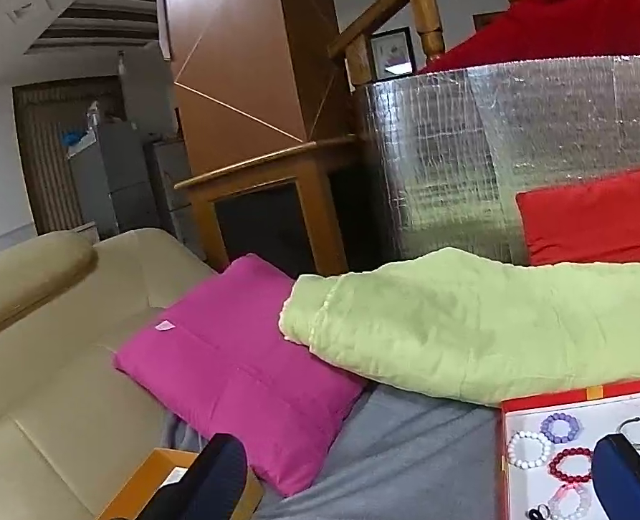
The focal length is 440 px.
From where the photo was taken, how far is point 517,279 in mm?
791

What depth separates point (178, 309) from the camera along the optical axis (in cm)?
75.3

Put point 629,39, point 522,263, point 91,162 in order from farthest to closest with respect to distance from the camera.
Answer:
point 91,162 → point 522,263 → point 629,39

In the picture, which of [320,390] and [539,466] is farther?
[320,390]

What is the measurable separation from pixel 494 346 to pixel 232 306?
0.444 m

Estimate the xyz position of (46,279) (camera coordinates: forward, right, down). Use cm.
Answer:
(77.1, -56.5, 1.9)

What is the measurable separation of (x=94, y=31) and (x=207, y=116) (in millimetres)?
3945

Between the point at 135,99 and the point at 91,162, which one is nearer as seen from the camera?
the point at 91,162

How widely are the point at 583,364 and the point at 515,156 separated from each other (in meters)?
0.669

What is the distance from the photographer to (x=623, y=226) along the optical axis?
860 mm

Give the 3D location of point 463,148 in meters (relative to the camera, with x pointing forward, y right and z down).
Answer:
(1.077, 0.360, -0.298)

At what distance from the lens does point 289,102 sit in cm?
102.1

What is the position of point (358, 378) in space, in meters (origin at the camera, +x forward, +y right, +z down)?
(0.701, 0.061, 0.194)

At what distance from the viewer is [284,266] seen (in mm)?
1174

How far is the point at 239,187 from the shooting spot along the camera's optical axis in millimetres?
1133

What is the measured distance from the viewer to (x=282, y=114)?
103.6 cm

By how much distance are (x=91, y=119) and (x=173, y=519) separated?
476.1cm

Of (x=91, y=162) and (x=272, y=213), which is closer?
(x=272, y=213)

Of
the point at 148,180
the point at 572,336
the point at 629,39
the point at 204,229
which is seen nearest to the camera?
the point at 572,336

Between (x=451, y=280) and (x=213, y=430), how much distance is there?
51.4cm

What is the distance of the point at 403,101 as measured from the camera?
1088mm

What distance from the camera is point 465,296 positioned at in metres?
0.760

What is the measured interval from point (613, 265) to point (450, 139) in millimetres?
522
